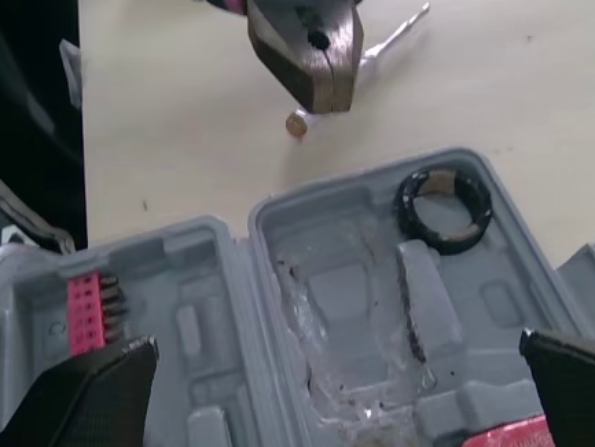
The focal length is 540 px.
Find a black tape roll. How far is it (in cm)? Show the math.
Position in the image: (407, 205)
Edge pixels: (398, 187), (486, 230)
Span in the image = sqrt((486 - 398)^2 + (230 - 187)^2) = 98 px
Actual span ≈ 4.6 cm
Depth = focal length * actual span / span in the image = 540 * 4.6 / 98 = 25.3 cm
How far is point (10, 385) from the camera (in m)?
0.240
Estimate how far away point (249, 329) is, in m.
0.239
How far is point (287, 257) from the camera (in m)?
0.269
